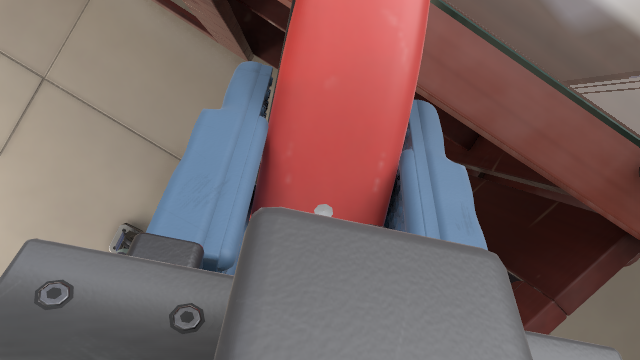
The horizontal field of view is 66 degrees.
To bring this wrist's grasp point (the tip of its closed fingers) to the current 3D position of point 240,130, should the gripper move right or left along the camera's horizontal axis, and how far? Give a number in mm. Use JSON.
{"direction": "left", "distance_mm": 22}

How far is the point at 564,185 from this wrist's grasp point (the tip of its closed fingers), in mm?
220

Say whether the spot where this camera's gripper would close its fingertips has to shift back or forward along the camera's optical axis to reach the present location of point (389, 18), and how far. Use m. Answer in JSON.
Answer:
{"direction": "back", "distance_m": 0.036}

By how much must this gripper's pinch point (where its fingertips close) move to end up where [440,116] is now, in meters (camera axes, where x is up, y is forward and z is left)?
(0.070, 0.532, -0.166)

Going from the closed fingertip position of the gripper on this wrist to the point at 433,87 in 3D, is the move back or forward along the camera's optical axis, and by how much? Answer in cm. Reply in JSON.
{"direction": "forward", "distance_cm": 13.9}

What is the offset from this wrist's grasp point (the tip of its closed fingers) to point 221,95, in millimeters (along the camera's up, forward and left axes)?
(171, 951, 226)

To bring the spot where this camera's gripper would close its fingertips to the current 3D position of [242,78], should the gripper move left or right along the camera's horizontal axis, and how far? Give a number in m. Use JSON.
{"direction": "left", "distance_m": 0.025}

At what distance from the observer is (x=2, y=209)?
1.10 metres

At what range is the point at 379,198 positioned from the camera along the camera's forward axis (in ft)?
0.41

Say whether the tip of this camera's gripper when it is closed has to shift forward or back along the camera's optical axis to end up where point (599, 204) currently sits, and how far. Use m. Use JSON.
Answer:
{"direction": "forward", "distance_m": 0.155}

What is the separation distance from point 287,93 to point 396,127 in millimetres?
29

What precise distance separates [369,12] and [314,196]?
0.05 m

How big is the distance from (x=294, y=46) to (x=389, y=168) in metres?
0.04

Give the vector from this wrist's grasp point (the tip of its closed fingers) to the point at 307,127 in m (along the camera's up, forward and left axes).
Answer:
(-0.007, -0.037, 0.006)

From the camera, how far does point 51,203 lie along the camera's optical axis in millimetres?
1111

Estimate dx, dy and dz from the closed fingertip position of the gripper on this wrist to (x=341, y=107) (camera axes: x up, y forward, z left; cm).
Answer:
(-0.2, -3.7, -0.2)

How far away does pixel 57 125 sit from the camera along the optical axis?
1.09m

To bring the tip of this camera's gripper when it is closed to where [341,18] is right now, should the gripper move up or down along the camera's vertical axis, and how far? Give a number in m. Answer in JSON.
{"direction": "up", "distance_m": 0.020}

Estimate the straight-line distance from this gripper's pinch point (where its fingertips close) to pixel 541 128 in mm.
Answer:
199

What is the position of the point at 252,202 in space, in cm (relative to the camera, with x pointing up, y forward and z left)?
(-0.6, 13.5, 1.9)
